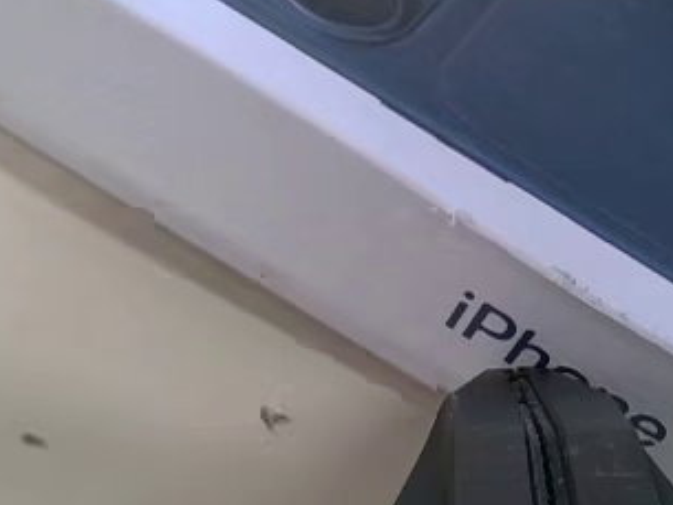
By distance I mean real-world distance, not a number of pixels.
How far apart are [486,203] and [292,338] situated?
0.036 m

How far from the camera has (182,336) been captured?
0.110 metres

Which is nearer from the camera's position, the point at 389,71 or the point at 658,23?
the point at 389,71

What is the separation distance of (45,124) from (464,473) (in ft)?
0.238

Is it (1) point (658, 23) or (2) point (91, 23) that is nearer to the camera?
(2) point (91, 23)

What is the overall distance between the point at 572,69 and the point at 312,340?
0.048m

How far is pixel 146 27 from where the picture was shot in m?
0.094

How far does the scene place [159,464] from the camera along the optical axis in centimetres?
9.8

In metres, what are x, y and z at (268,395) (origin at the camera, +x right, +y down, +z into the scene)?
(-0.008, 0.018, 0.108)

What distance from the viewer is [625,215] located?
9.3 cm

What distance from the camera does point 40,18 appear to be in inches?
4.06

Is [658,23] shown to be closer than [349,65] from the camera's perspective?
No

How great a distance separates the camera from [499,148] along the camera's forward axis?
94 mm

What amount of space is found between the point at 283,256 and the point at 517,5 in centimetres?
4.6

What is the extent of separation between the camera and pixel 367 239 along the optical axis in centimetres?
9.6

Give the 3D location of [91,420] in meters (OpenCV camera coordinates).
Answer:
(-0.027, 0.019, 0.100)

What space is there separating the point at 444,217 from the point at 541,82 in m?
0.028

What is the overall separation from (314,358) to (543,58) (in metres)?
0.048

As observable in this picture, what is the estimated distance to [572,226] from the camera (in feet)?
0.293

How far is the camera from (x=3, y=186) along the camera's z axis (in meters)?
0.119

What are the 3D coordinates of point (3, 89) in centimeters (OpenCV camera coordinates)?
(-4.1, -2.0, 11.4)
